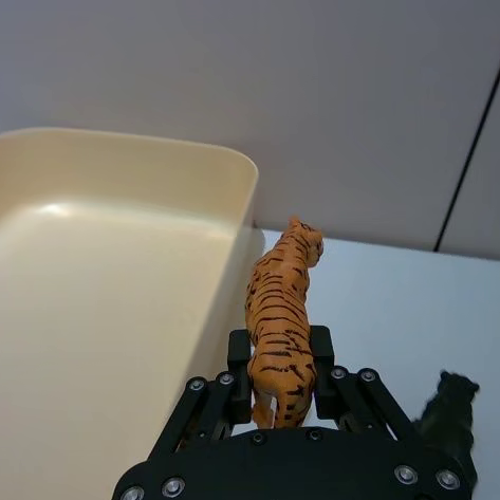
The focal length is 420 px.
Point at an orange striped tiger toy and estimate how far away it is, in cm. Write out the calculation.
Location: (281, 369)
Edges: (245, 320), (308, 324)
Size in pixels = √((308 − 245)² + (324 − 320)²) = 63 px
Actual size ≈ 2.4 cm
Depth = focal length × actual size ÷ size in pixels = 420 × 2.4 ÷ 63 = 16.0 cm
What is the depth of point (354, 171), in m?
0.370
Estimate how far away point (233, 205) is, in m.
0.391
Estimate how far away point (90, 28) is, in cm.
33.2
